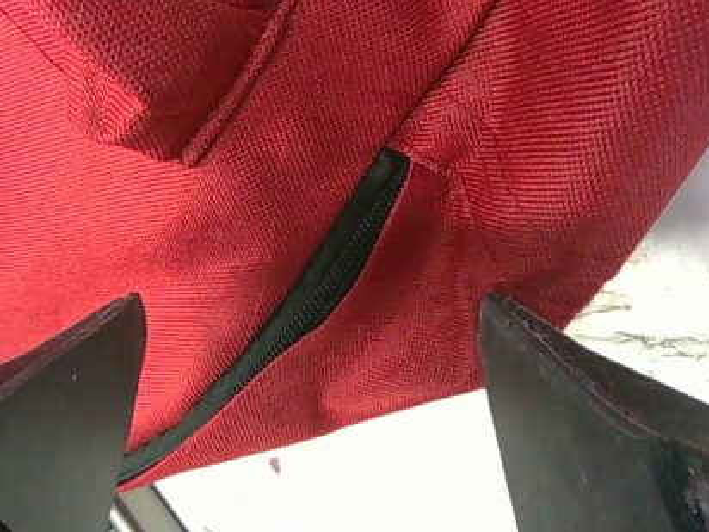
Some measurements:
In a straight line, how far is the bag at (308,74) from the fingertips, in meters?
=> 0.051m.
